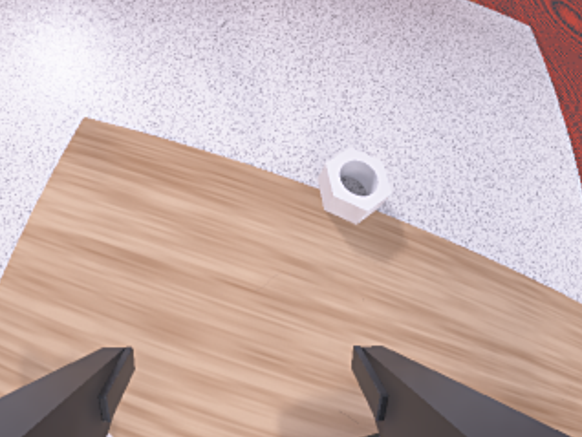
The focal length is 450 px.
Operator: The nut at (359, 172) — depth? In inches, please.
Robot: 9.5
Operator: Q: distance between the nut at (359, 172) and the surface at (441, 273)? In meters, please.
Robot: 0.070
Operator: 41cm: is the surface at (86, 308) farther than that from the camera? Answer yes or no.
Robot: no
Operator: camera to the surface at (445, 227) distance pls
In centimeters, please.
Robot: 25.0
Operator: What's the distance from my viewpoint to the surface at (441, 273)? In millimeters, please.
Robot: 235
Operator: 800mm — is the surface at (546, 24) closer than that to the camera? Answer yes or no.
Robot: no
